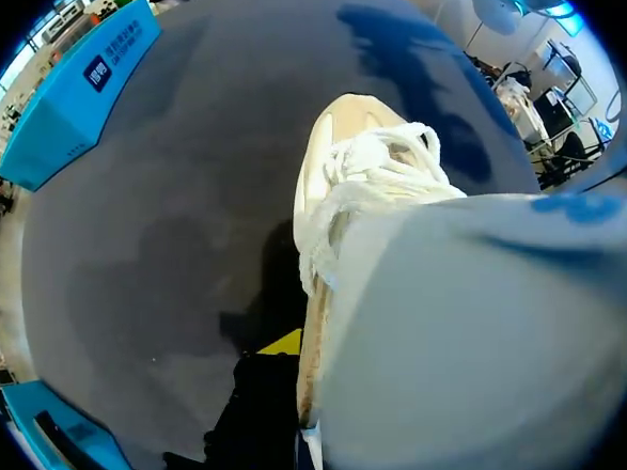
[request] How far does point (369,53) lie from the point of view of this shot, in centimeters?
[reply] around 23.0 cm
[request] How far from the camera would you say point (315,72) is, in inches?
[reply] around 8.5 in
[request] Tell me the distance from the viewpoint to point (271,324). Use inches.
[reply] around 6.2 in
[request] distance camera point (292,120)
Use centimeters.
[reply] around 19.7 cm
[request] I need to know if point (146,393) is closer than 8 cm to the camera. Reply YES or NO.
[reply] NO
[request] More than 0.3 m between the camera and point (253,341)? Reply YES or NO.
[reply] NO
